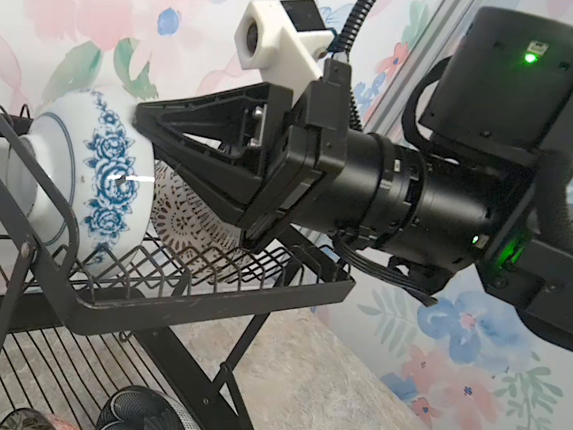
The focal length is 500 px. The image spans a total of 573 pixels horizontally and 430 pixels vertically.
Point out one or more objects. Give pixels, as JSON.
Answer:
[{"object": "lattice bowl", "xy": [191, 229]}]

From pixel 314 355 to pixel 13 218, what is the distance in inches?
25.06

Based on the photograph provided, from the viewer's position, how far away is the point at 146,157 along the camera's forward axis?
277 millimetres

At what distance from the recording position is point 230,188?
0.284 meters

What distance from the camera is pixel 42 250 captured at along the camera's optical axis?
0.750 feet

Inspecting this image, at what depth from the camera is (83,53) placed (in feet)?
1.612

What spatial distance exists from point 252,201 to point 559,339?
173 mm

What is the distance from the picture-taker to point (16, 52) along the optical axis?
0.436m

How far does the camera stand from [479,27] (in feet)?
1.007

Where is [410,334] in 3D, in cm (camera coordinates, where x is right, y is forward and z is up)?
(18.6, 93.1, -18.9)

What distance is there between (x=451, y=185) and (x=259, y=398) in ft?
1.390

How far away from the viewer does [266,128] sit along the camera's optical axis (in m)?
0.290

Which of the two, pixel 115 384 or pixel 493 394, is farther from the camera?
pixel 493 394

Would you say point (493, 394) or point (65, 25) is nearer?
point (65, 25)

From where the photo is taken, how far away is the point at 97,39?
19.58 inches

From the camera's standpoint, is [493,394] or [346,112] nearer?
[346,112]

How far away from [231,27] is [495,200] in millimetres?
403

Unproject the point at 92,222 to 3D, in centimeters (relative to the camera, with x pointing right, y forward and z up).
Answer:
(-10.4, 25.9, -0.3)
